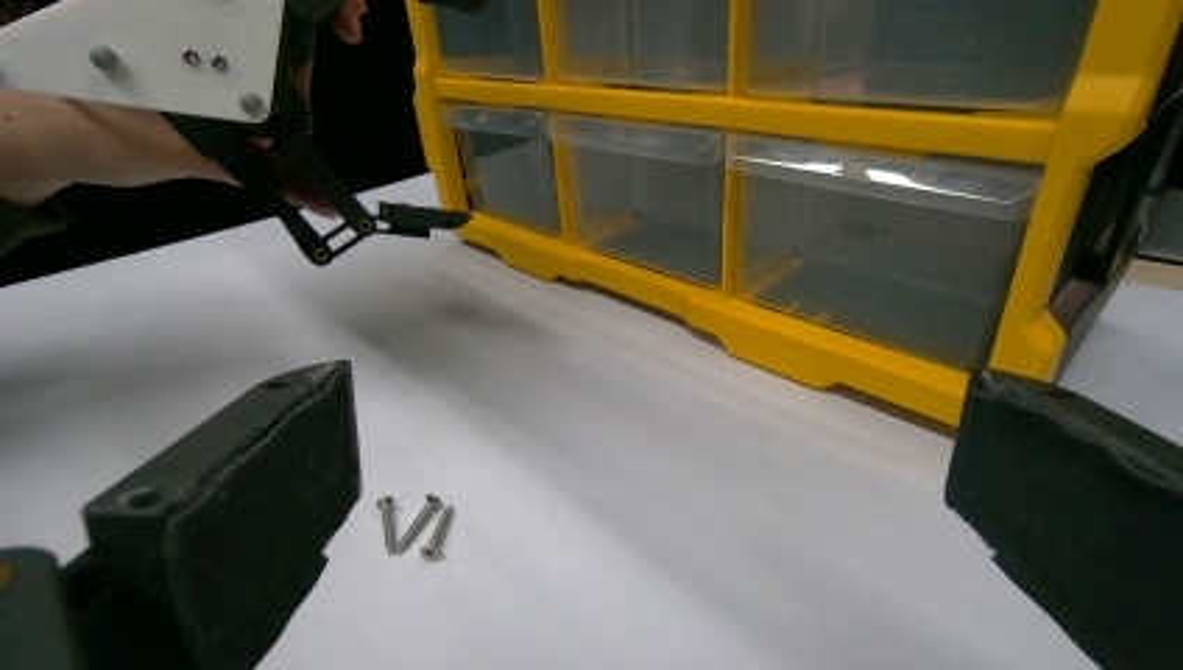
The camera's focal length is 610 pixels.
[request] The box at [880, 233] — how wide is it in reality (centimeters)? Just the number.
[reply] 10.9
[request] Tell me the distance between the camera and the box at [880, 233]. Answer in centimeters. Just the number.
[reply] 23.7
